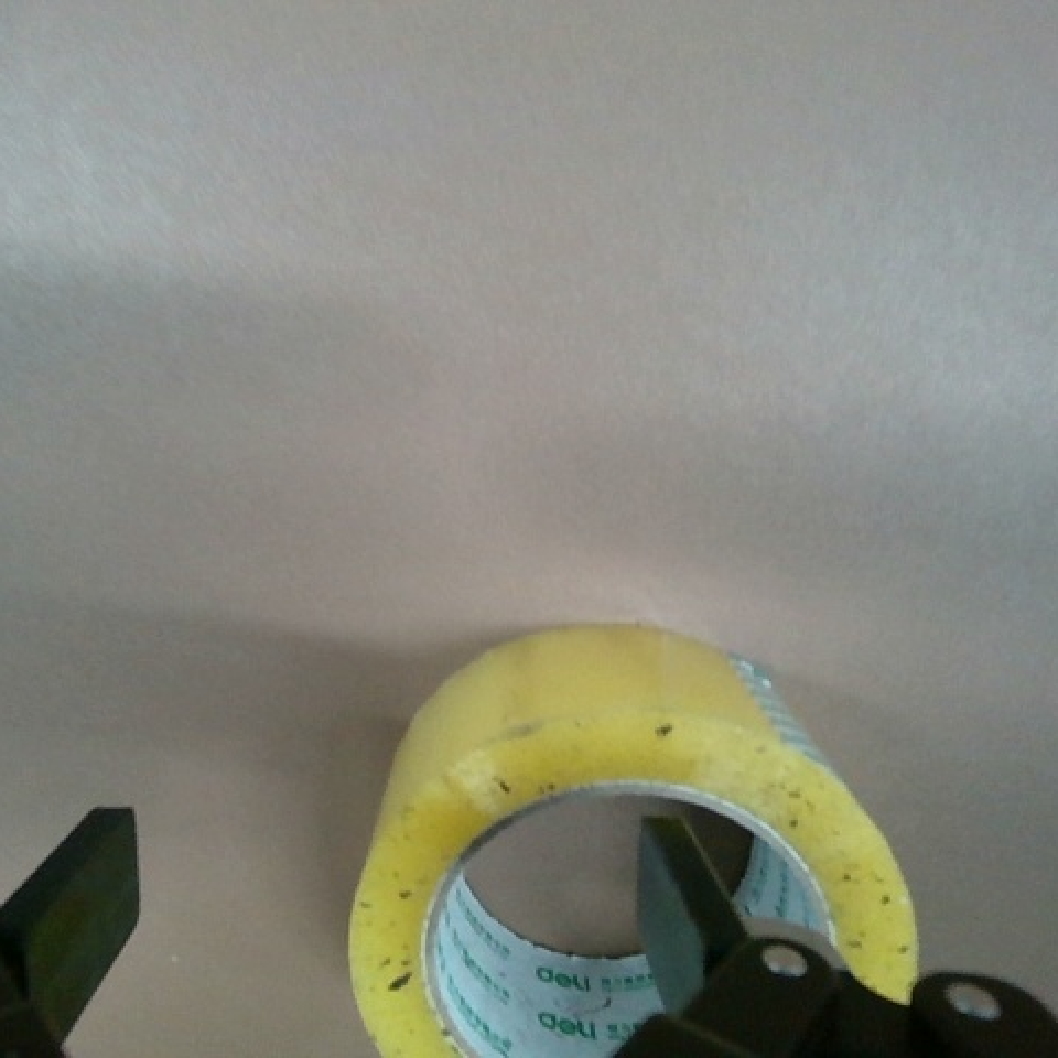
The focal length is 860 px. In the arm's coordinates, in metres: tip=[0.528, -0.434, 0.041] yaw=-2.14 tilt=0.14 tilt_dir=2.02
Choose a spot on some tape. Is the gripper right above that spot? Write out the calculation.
Tape: at (591, 710)
Spot straight below the gripper: (389, 861)
Gap right in the picture ≈ 0.037 m
Gap up in the picture ≈ 0.033 m
Picture right, in the arm's axes = (cos(yaw), sin(yaw)) = (cos(-2.14), sin(-2.14)) = (-0.539, -0.842)
Picture up, in the arm's axes = (-sin(yaw), cos(yaw)) = (0.842, -0.539)
Move = gap right × picture right + gap up × picture up = 0.037 × (-0.539, -0.842) + 0.033 × (0.842, -0.539) = (0.008, -0.049) m
New position = tip + move = (0.528, -0.434) + (0.008, -0.049) = (0.536, -0.483) m
Distance to move = √(0.008² + (-0.049)²) = 0.050 m
Lined up (within 0.02 m)? 0.050 ≥ 0.02, so no
